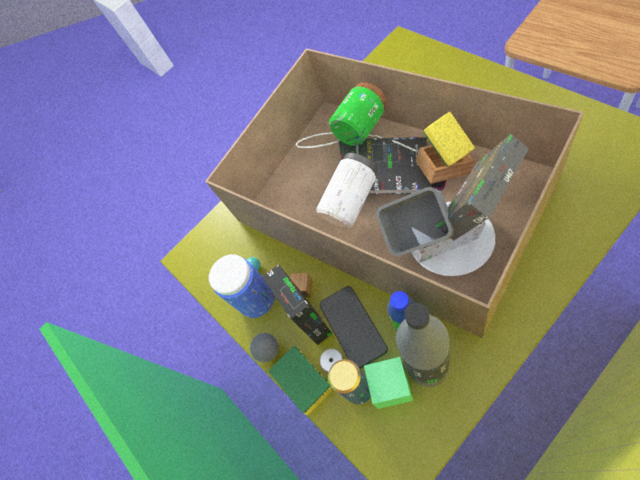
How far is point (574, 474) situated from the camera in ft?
2.67

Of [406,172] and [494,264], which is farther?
[406,172]

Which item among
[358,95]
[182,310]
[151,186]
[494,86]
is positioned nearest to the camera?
[358,95]

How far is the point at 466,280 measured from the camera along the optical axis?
2.832ft

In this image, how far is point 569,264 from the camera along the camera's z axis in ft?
2.73

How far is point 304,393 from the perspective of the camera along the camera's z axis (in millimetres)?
815

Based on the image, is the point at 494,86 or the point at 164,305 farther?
the point at 164,305

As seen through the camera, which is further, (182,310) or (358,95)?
(182,310)

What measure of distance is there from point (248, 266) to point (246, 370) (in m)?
0.96

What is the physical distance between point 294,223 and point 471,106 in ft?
1.42

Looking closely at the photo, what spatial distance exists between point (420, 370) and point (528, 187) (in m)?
0.48

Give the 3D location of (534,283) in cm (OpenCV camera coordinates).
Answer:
(39.8, 8.1, 83.1)

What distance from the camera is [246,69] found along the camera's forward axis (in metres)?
2.49

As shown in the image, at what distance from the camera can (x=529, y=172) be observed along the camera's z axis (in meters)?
0.93

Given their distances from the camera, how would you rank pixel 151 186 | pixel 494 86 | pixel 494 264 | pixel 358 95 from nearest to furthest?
pixel 494 264 < pixel 358 95 < pixel 494 86 < pixel 151 186

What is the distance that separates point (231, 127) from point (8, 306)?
4.536 feet

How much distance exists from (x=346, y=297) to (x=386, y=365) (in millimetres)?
180

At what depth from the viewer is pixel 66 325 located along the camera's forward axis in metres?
2.00

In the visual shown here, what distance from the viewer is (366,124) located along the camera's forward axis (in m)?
0.95

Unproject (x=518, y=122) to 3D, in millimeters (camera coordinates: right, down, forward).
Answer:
(387, -229, 873)

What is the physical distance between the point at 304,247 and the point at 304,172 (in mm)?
229

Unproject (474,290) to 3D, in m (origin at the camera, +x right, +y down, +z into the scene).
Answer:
(0.293, 0.095, 0.851)

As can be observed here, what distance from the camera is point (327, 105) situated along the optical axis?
3.837 ft
